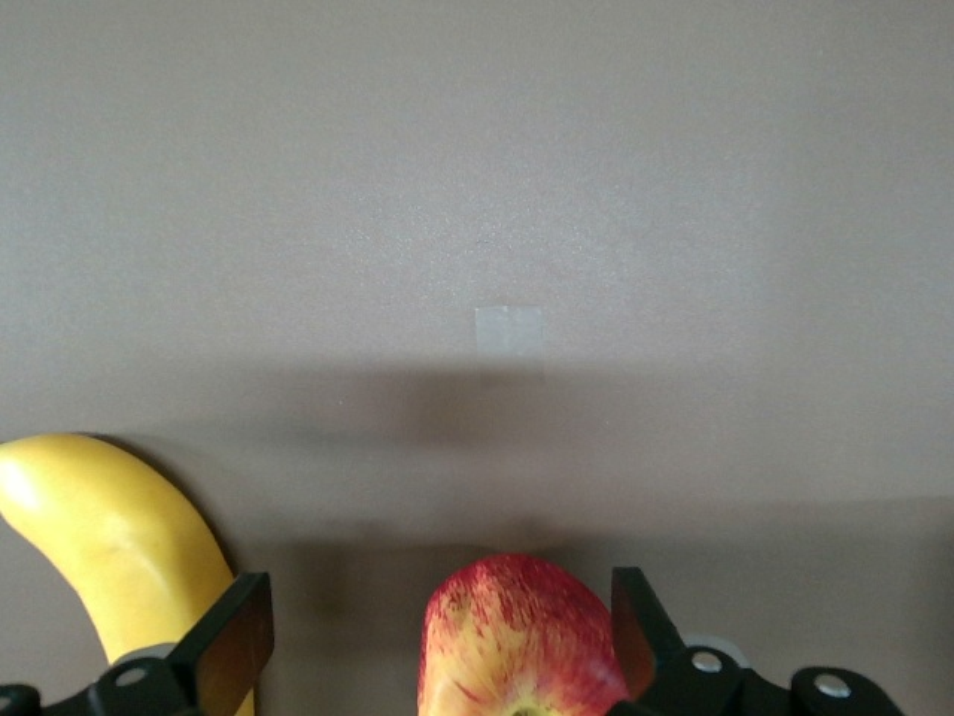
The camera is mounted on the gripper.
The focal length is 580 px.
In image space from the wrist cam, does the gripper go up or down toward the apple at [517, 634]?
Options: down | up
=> down
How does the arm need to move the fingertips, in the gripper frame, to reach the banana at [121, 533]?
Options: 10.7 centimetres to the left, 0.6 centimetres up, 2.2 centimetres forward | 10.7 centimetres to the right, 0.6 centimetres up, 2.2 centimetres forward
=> 10.7 centimetres to the left, 0.6 centimetres up, 2.2 centimetres forward
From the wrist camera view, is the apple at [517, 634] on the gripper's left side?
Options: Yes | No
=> No
